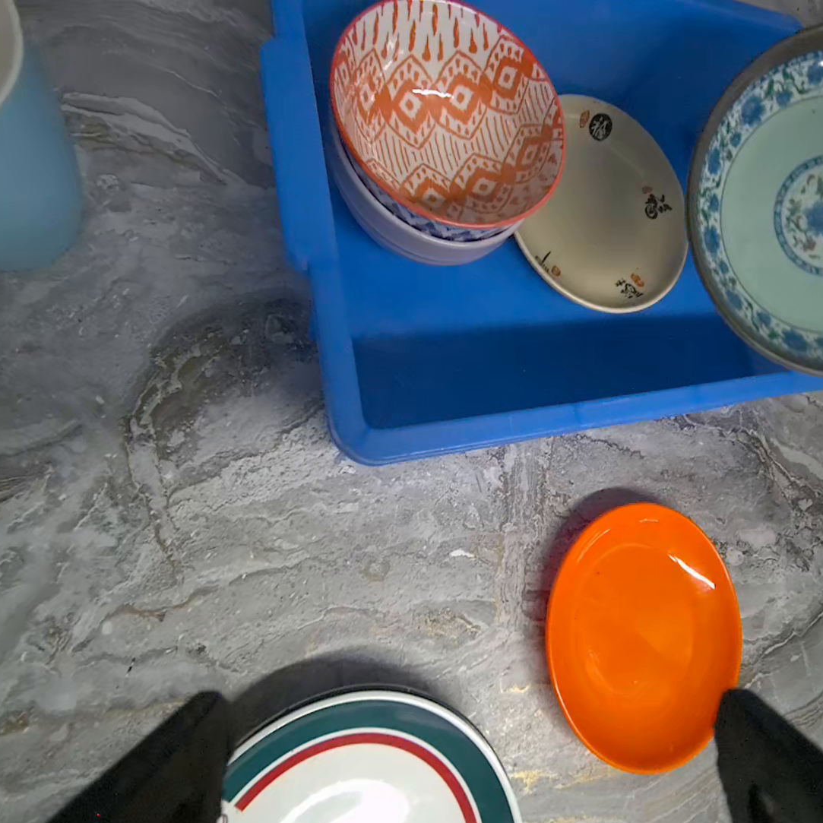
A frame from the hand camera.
- To line up with the gripper, should the green-rimmed white plate near (370,815) travel right or left across the picture?
- right
- Please indicate whether the gripper jaws are to the right or left of the orange plate near (644,625) in the image.
- left
- Which side of the image would the blue plastic bin near (466,359) move toward on its way to the orange plate near (644,625), the left or the right?
- right
- If the green-rimmed white plate near (370,815) were slid to the orange-patterned bowl near (446,102), which way would it move in the image, down or up?
- up
- In the displayed image, does the blue plastic bin near (466,359) lie down or up relative to the orange-patterned bowl near (446,102)?
- down
- Image-space vertical direction needed to move the orange-patterned bowl near (446,102) onto the orange plate near (644,625): up or down?
- down
- Looking at the image, is the orange-patterned bowl near (446,102) to the left or to the right of the gripper's fingertips?
- left
